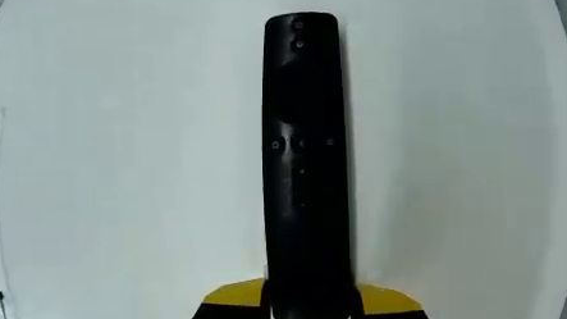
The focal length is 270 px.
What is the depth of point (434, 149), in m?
0.12
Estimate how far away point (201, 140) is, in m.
0.13
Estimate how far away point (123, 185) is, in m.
0.13
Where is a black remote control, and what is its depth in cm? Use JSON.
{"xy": [311, 291], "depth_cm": 10.3}
